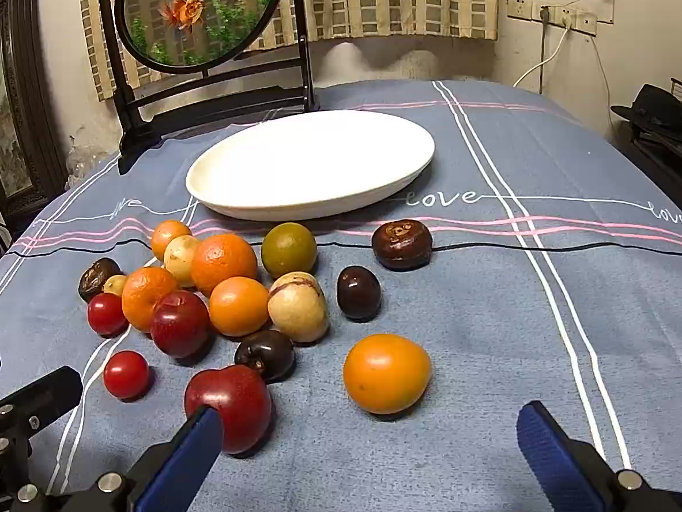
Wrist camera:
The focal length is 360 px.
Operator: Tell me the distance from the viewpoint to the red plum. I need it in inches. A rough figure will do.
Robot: around 5 inches
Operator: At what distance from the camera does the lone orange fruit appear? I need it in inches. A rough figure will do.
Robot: around 6 inches
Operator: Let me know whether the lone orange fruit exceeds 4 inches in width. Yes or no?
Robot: no
